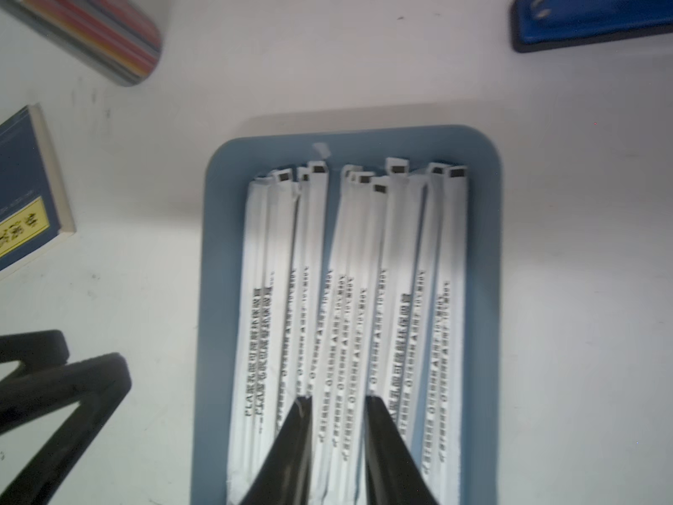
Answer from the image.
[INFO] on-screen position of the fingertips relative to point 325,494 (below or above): above
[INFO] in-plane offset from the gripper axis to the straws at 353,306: right by 0.6 in, then down by 1.3 in
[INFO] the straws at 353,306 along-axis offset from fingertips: 4.0 in
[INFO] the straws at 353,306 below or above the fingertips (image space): above
